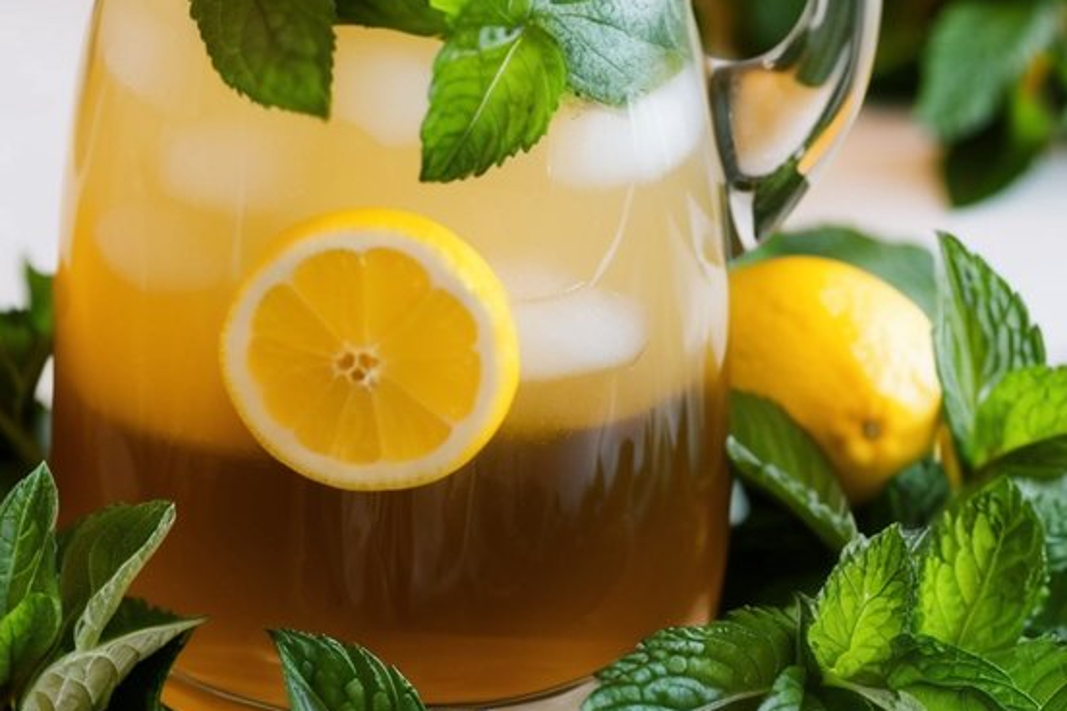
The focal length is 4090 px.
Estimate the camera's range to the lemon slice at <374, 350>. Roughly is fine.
80 centimeters

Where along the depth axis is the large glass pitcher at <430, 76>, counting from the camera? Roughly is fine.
81 centimeters

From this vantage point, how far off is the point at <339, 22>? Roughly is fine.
81 centimeters

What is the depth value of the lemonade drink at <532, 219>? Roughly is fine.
82 centimeters

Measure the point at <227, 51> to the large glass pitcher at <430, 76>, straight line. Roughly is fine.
4 centimeters

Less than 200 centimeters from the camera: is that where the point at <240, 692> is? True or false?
True

